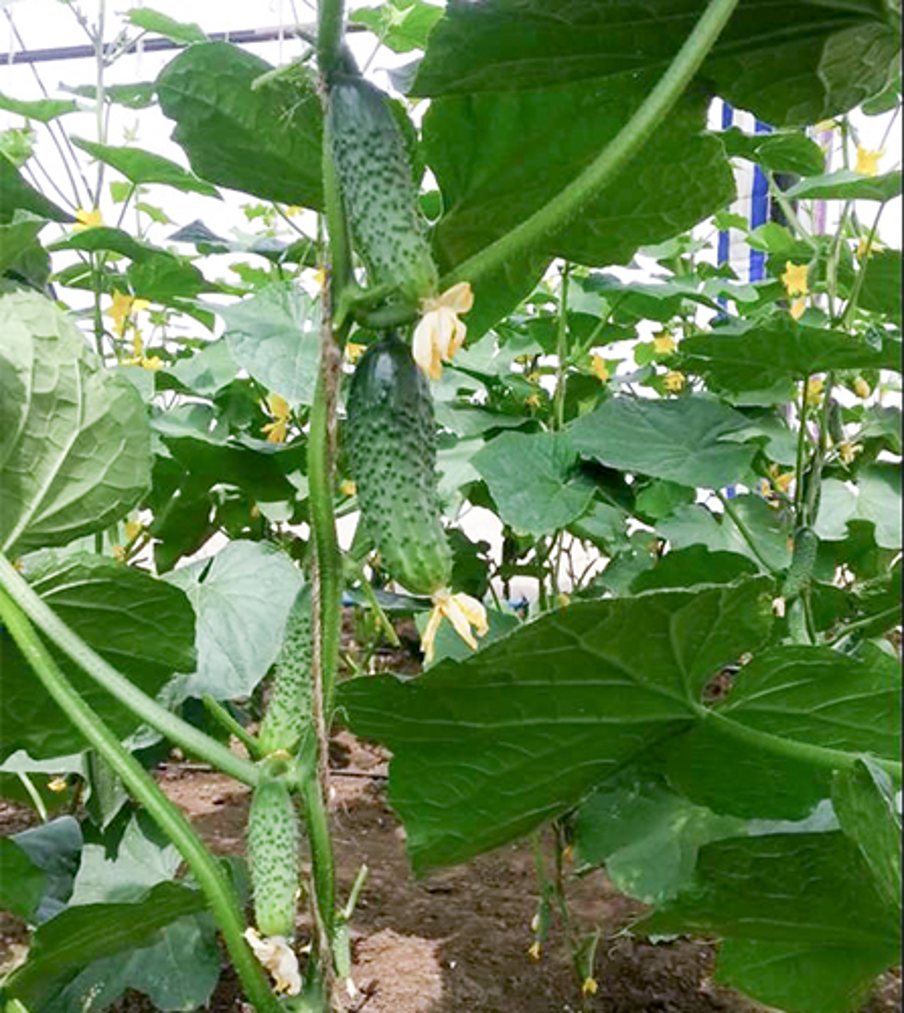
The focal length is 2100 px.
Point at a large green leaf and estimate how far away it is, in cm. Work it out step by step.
Location: (548, 710)
Edges: (390, 791), (767, 600)
Size in the image = sqrt((767 - 390)^2 + (791 - 600)^2) = 423 px
Actual size: about 18.9 cm
Depth = focal length * actual size / size in the image = 2100 * 18.9 / 423 = 93.8 cm
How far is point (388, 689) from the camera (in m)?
0.909
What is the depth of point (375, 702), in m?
0.919
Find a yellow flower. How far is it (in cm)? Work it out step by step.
Location: (440, 329)
Edges: (424, 371), (461, 282)
Size in the image = sqrt((461 - 424)^2 + (371 - 282)^2) = 96 px
Actual size: about 3.5 cm
Depth = focal length * actual size / size in the image = 2100 * 3.5 / 96 = 76.6 cm
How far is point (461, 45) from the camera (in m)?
0.876
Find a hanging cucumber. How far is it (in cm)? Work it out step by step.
Location: (398, 466)
Edges: (378, 343), (418, 592)
Size in the image = sqrt((418 - 378)^2 + (592 - 343)^2) = 252 px
Actual size: about 9.9 cm
Depth = focal length * actual size / size in the image = 2100 * 9.9 / 252 = 82.5 cm
